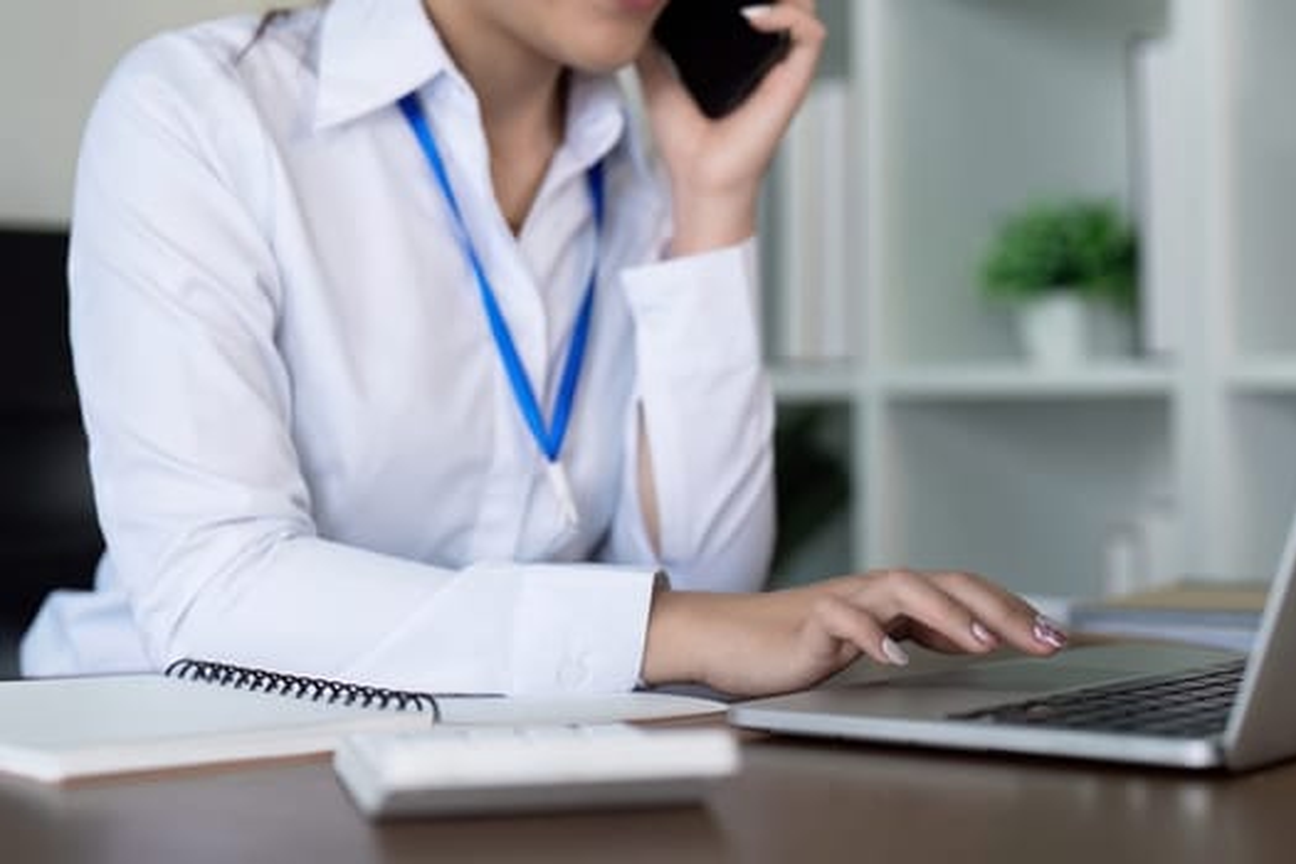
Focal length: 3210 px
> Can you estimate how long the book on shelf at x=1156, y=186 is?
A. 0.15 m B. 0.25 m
B. 0.25 m
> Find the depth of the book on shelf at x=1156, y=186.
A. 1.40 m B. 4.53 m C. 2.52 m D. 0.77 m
C. 2.52 m
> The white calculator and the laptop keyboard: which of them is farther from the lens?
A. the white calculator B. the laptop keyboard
B. the laptop keyboard
